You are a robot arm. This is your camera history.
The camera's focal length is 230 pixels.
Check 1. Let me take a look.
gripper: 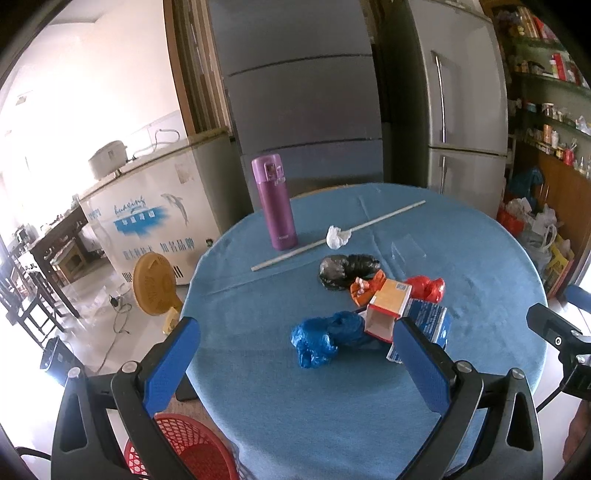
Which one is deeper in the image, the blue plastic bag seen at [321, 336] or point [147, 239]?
point [147, 239]
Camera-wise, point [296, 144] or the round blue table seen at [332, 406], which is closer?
the round blue table seen at [332, 406]
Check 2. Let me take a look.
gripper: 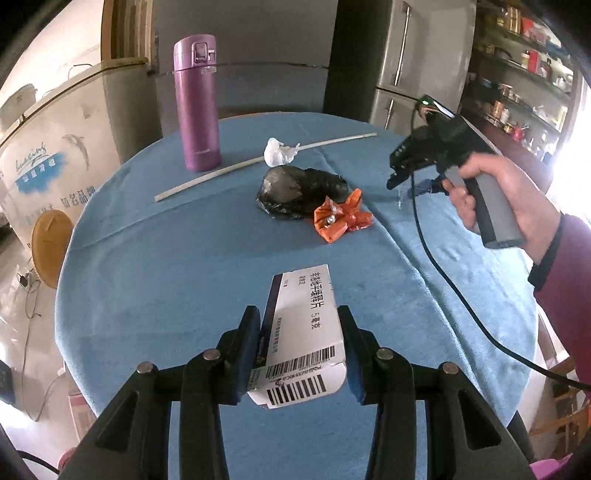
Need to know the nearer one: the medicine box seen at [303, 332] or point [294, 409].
the medicine box seen at [303, 332]
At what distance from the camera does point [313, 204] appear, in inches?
10.6 inches
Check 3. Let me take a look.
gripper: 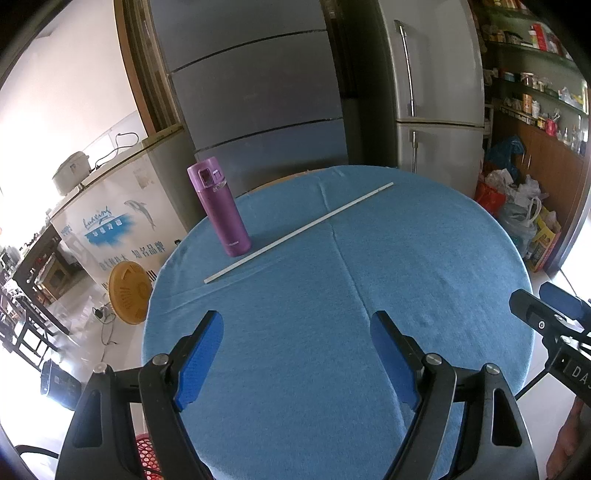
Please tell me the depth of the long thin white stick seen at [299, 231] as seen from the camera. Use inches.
20.6 inches
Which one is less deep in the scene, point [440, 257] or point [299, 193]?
point [440, 257]
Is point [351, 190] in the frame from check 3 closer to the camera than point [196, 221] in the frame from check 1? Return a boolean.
true
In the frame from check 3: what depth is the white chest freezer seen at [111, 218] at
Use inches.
36.8 inches
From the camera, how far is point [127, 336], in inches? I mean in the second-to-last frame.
6.0 inches
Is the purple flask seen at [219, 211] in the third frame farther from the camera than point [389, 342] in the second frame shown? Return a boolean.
true
